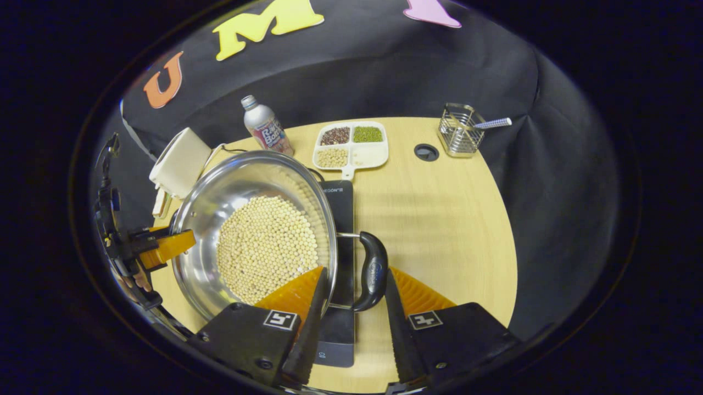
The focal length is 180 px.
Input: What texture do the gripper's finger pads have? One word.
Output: Ridged
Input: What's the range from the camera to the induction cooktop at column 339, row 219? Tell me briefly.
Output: I'd say 0.242 m.
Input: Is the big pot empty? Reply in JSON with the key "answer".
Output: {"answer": "no"}
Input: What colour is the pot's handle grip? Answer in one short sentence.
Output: The handle grip is black.
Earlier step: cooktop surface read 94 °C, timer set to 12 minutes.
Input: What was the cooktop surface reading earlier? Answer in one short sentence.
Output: The cooktop surface read 94 °C.
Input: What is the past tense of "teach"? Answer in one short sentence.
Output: The past tense of "teach" is "taught".
